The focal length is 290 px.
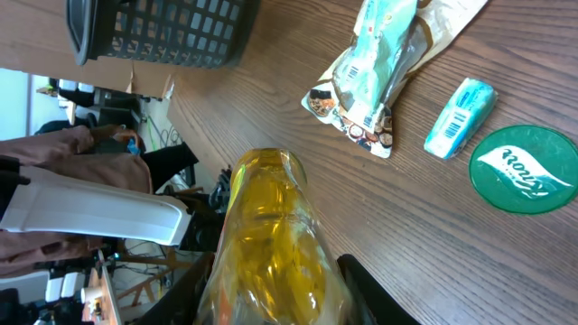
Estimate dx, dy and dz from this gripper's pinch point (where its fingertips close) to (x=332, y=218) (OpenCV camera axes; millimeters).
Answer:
(69, 49, 338)

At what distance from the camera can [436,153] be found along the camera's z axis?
10.99 inches

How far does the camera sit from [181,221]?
43.1 cm

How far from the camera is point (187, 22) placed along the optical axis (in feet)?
1.623

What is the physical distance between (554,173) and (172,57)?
533mm

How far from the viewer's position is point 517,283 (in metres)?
0.273

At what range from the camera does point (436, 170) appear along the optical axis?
0.328 m

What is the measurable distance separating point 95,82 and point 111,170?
0.606 metres

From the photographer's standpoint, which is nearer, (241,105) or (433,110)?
(433,110)

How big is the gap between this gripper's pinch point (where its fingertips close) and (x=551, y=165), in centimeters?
20.7

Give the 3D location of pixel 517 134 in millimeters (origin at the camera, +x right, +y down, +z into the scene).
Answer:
(166, -19, 209)

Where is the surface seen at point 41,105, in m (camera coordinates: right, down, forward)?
(-2.427, -0.559, 2.881)

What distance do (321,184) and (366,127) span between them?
13.0 centimetres

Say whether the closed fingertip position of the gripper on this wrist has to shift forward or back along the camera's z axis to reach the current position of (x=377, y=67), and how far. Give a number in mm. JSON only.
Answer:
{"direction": "forward", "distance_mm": 219}

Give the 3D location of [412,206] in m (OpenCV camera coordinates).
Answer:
(0.150, 0.054, 0.348)

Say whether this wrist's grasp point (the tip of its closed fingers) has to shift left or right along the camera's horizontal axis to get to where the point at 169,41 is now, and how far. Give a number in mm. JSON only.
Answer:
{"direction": "left", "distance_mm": 196}

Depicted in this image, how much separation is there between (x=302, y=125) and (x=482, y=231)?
0.287 meters

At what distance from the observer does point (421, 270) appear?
33.8 cm

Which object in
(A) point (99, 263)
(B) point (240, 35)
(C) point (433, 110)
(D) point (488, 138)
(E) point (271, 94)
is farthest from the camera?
(A) point (99, 263)

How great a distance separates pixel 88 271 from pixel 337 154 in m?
1.901

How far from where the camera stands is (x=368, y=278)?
83 mm

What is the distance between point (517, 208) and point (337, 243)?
252mm

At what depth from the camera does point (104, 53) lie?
43.5 centimetres

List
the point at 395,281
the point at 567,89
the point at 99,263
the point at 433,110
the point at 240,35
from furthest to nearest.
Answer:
the point at 99,263, the point at 240,35, the point at 395,281, the point at 433,110, the point at 567,89

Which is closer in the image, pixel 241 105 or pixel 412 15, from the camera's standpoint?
pixel 412 15

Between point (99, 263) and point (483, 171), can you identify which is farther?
point (99, 263)

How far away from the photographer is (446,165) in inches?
12.63
